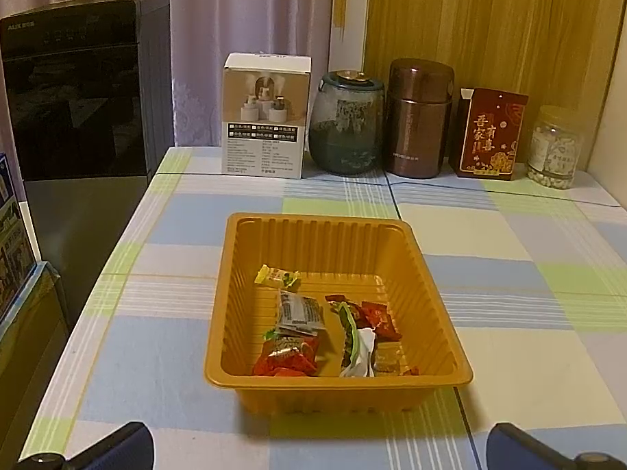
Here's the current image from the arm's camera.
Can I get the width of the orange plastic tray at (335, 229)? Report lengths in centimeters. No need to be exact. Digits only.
22

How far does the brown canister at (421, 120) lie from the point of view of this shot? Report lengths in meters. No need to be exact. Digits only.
0.80

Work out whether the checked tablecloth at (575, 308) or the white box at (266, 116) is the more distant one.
white box

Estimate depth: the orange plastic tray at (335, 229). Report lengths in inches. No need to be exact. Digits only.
23

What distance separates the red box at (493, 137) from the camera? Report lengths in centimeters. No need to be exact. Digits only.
83

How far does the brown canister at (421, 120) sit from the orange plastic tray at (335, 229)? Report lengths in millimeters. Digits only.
338

